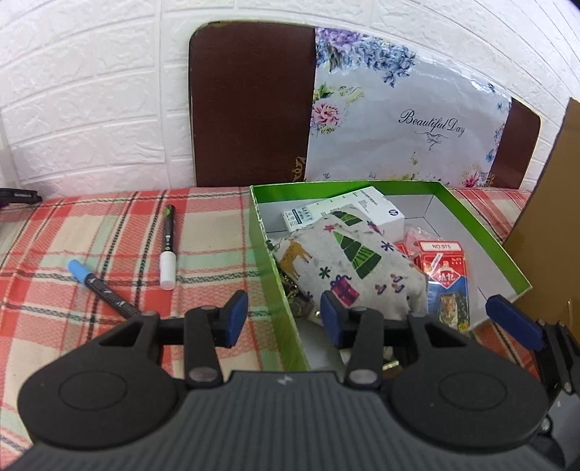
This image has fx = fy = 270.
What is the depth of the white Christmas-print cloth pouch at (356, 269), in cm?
20.8
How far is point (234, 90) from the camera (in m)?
0.319
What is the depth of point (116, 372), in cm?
5.3
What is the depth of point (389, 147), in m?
0.413
